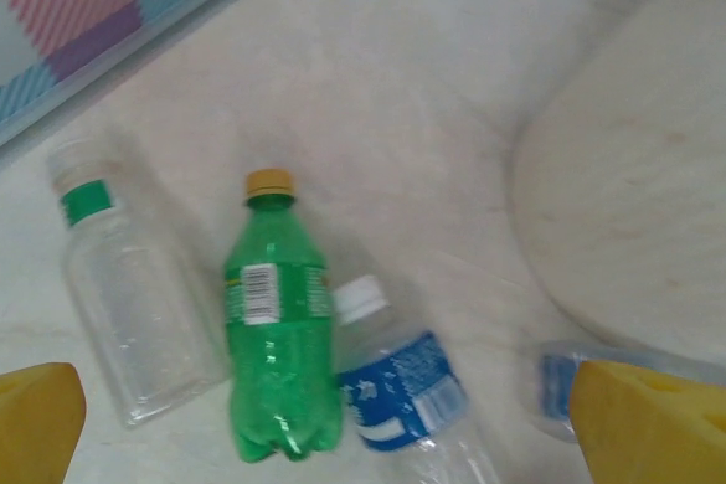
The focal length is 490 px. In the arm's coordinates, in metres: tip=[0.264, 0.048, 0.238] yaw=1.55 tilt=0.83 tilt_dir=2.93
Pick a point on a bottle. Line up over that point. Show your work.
Bottle: at (286, 407)
Spot straight below the gripper: (256, 388)
Gap right in the image ≈ 0.014 m
Gap up in the image ≈ -0.009 m
Image right, in the arm's axes = (cos(yaw), sin(yaw)) = (cos(1.55), sin(1.55)) = (0.021, 1.000)
Image up, in the arm's axes = (-sin(yaw), cos(yaw)) = (-1.000, 0.021)
Move = gap right · image right + gap up · image up = 0.014 · (0.021, 1.000) + (-0.009) · (-1.000, 0.021) = (0.009, 0.014) m
Goal = tip + move = (0.264, 0.048) + (0.009, 0.014) = (0.273, 0.062) m
Distance to move = √(0.009² + 0.014²) = 0.017 m
Lined up before moving (within 0.02 m)? 0.017 < 0.02, so yes
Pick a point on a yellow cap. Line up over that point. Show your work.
Yellow cap: at (269, 181)
Spot straight below the gripper: (256, 388)
Gap right in the image ≈ 0.003 m
Gap up in the image ≈ 0.117 m
Image right, in the arm's axes = (cos(yaw), sin(yaw)) = (cos(1.55), sin(1.55)) = (0.021, 1.000)
Image up, in the arm's axes = (-sin(yaw), cos(yaw)) = (-1.000, 0.021)
Move = gap right · image right + gap up · image up = 0.003 · (0.021, 1.000) + 0.117 · (-1.000, 0.021) = (-0.117, 0.005) m
Goal = tip + move = (0.264, 0.048) + (-0.117, 0.005) = (0.147, 0.053) m
Distance to move = √((-0.117)² + 0.005²) = 0.117 m
Lined up before moving (within 0.02 m)? 0.117 ≥ 0.02, so no
